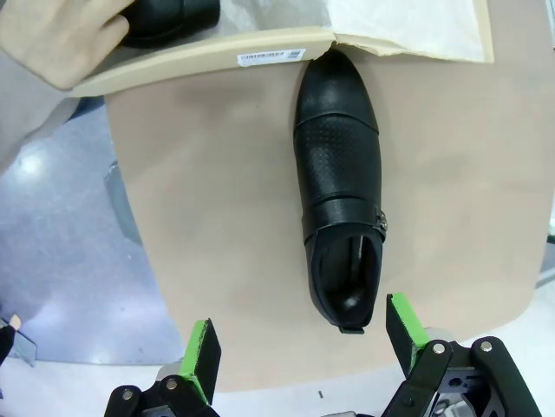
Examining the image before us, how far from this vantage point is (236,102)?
29.6cm

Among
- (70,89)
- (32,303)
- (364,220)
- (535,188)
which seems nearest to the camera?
(70,89)

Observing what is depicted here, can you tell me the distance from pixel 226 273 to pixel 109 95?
9.68 inches

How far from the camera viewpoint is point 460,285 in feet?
1.348

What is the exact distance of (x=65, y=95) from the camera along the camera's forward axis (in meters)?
0.176

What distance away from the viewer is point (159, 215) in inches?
13.27

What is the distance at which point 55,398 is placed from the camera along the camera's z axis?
148.2 centimetres

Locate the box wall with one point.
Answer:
[200, 69]

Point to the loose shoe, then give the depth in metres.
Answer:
(338, 182), 0.268 metres

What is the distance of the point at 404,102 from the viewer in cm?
30.5

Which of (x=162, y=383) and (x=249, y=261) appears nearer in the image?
(x=162, y=383)

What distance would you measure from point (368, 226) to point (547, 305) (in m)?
1.901

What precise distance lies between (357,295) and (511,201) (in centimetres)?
26.6

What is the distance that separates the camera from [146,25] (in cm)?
21.0

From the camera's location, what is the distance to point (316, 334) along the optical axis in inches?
16.62

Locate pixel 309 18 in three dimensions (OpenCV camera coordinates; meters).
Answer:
(0.025, -0.207, 0.266)

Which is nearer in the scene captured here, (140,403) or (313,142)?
(140,403)

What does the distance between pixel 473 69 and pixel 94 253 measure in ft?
5.093

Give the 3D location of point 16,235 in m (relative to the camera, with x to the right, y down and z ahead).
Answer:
(-1.429, 0.052, 1.240)
